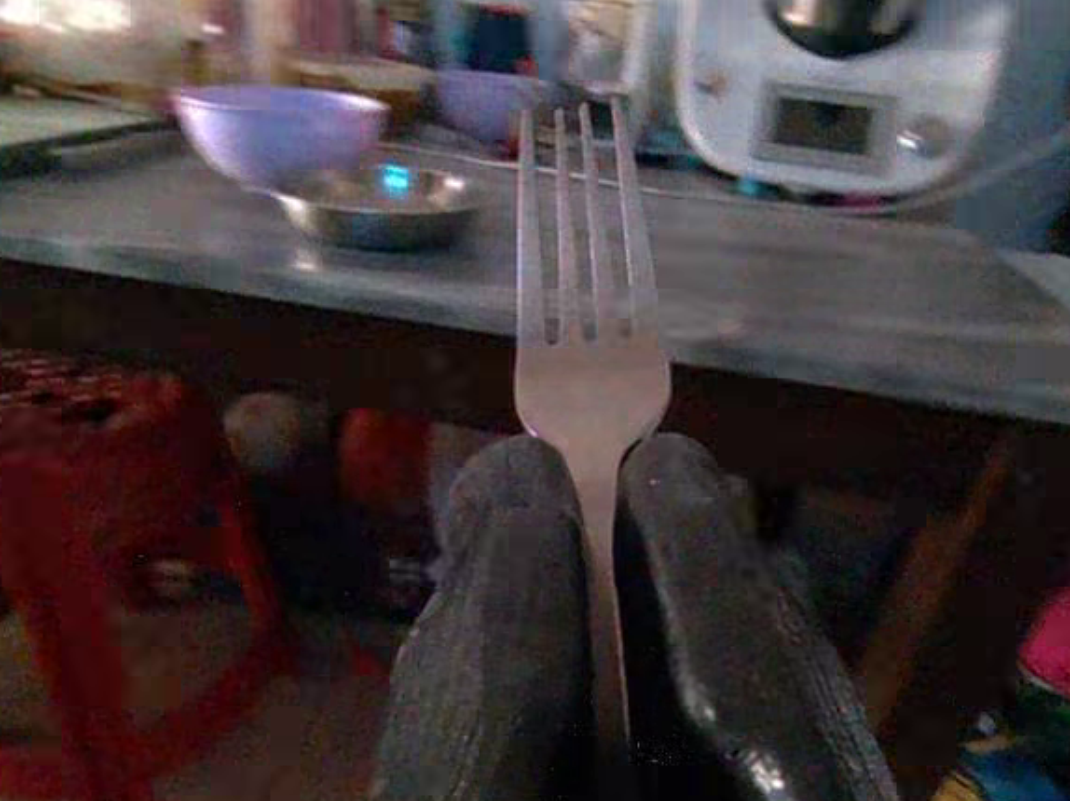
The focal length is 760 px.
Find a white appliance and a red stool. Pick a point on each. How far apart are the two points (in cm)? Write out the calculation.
White appliance: pixel (884, 122), depth ≈ 68.0 cm
Red stool: pixel (84, 474), depth ≈ 63.9 cm
Difference across the image ≈ 76.5 cm
Depth difference = 68.0 - 63.9 = 4.1 cm
Distance = √(difference across the image² + depth difference²) = √(76.5² + 4.1²) = 76.6 cm
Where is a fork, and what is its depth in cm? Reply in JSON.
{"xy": [589, 386], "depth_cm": 11.1}
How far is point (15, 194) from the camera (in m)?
0.49
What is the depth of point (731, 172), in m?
0.71
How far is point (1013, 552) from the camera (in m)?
0.42
